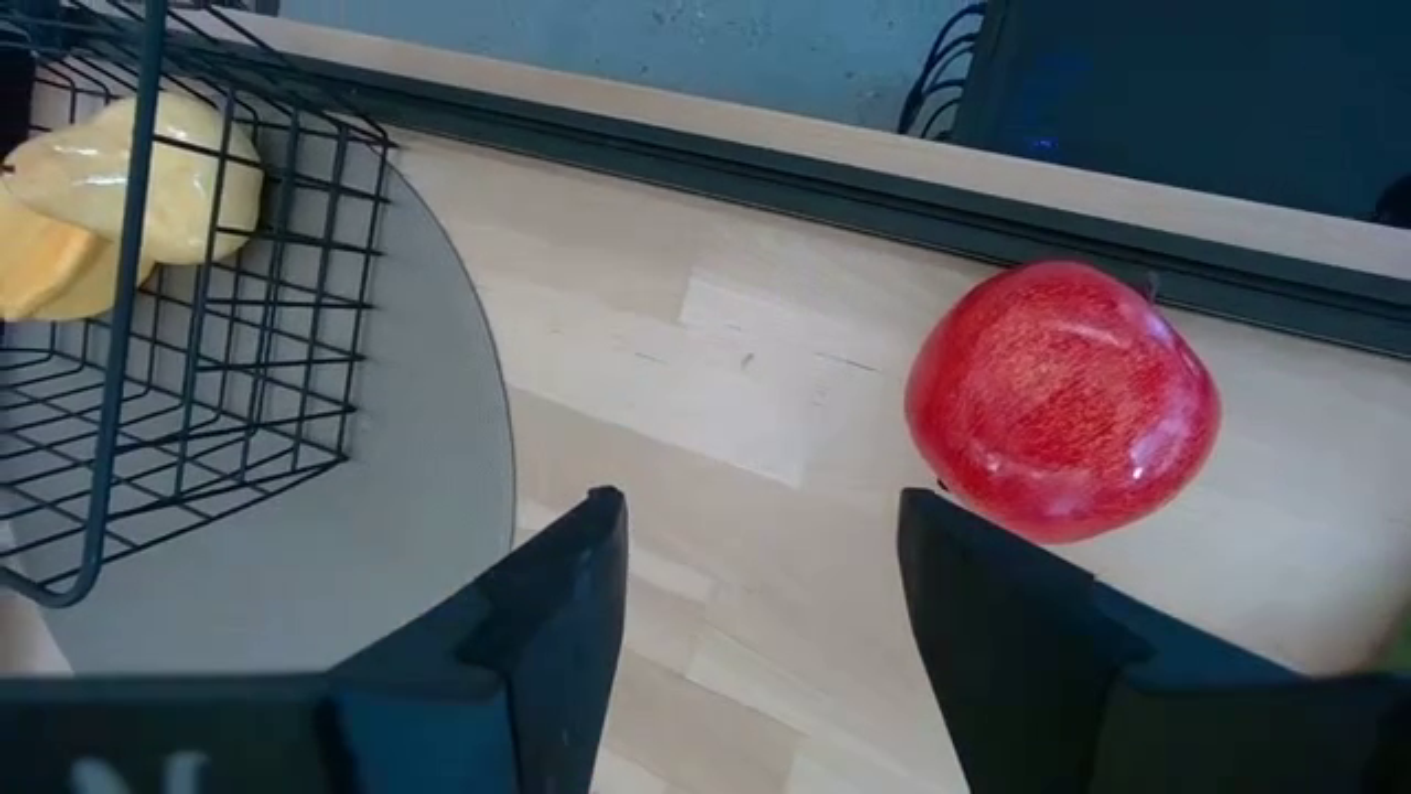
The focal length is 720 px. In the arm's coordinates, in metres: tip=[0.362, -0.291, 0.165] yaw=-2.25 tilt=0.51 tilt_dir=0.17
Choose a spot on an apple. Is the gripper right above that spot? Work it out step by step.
Apple: pixel (1061, 398)
Spot straight below the gripper: (904, 436)
Gap right in the image: about 0.046 m
Gap up in the image: about 0.016 m
Image right, in the arm's axes = (cos(yaw), sin(yaw)) = (cos(-2.25), sin(-2.25)) = (-0.628, -0.778)
Image up, in the arm's axes = (-sin(yaw), cos(yaw)) = (0.778, -0.628)
Move = gap right * image right + gap up * image up = 0.046 * (-0.628, -0.778) + 0.016 * (0.778, -0.628) = (-0.016, -0.046) m
Target = tip + move = (0.362, -0.291) + (-0.016, -0.046) = (0.346, -0.337) m
Distance to move = sqrt((-0.016)^2 + (-0.046)^2) = 0.049 m
Lined up (within 0.02 m)? 0.049 >= 0.02, so no
